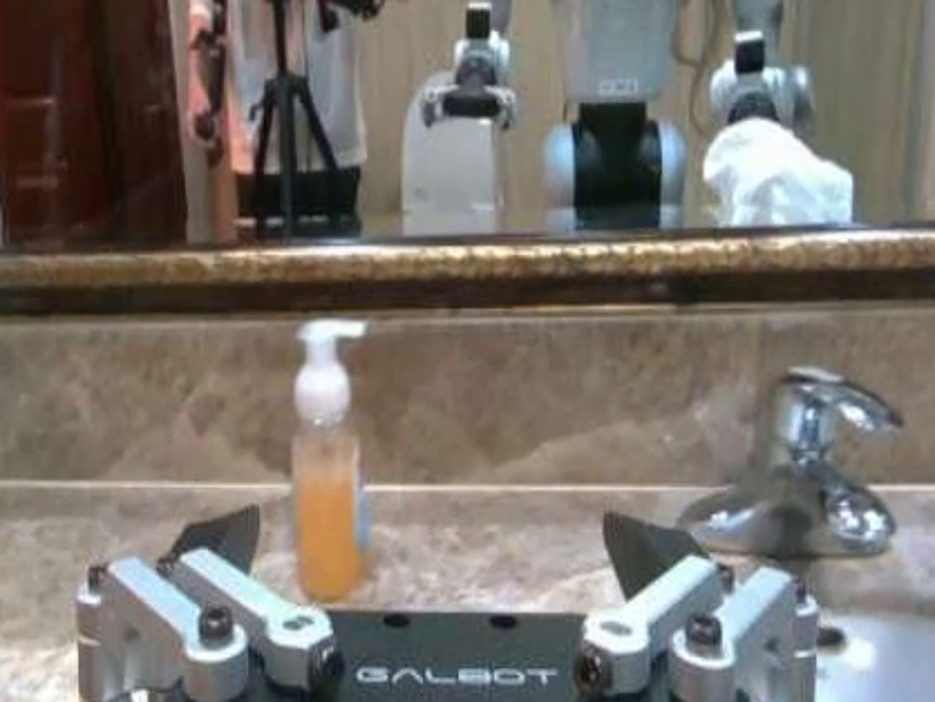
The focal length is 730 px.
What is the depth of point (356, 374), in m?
0.63
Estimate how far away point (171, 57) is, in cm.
185.9
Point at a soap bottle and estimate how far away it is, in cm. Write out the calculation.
Location: (329, 515)
Opposite edges: (291, 461), (359, 461)
Size in pixels = 359 - 291 = 68 px
Actual size ~ 4.8 cm
Depth = focal length * actual size / size in pixels = 730 * 4.8 / 68 = 51.5 cm
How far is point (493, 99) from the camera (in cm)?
95.6
